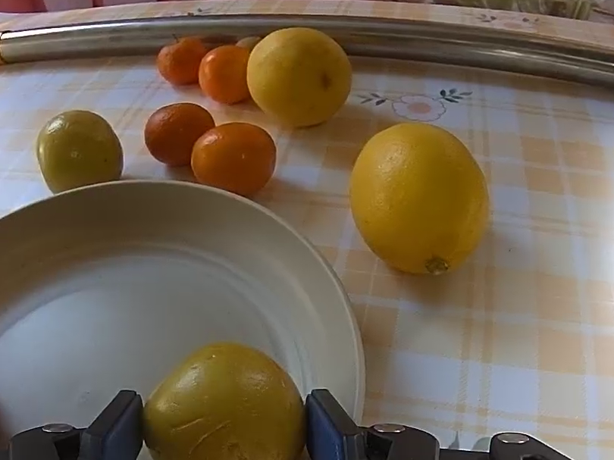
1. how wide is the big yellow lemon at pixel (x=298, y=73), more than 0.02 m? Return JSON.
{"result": true}
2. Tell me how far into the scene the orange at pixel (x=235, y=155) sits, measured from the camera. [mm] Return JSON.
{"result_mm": 253}
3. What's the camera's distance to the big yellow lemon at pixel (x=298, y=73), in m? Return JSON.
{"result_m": 0.270}
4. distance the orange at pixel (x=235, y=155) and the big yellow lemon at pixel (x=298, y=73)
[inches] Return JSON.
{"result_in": 2.3}
